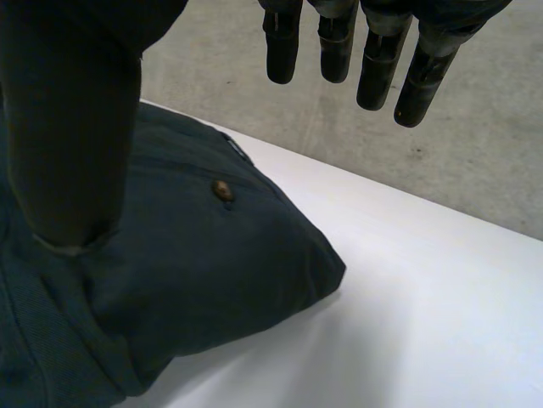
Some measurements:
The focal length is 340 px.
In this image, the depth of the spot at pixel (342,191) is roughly 535mm.
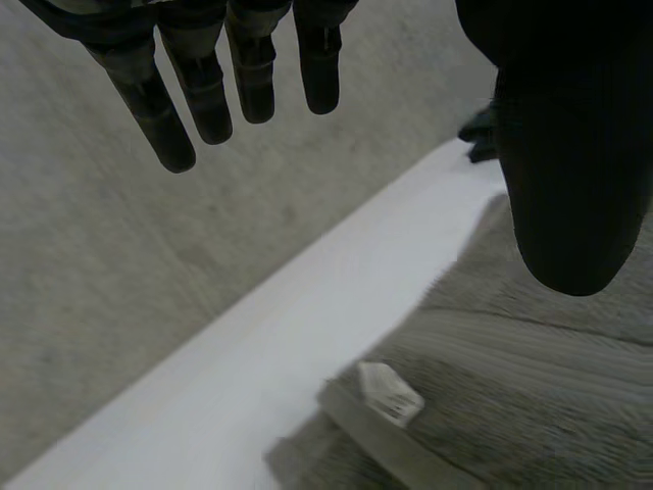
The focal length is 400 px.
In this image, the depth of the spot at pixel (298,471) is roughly 245mm.
